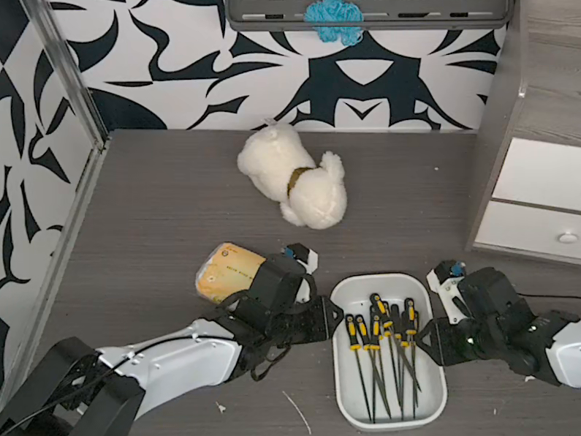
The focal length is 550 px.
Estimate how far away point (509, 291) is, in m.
0.706
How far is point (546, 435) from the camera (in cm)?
83.5
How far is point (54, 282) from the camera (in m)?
1.042
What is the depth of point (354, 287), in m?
0.926
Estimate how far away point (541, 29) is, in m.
0.924
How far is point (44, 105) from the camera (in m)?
1.055
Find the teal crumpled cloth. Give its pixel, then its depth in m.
(338, 18), 0.928 m
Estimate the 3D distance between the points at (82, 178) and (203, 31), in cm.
43.2
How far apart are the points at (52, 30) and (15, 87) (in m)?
0.143
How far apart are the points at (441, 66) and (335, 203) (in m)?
0.377
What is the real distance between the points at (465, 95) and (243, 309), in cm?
72.3
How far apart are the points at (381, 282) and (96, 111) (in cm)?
74.3
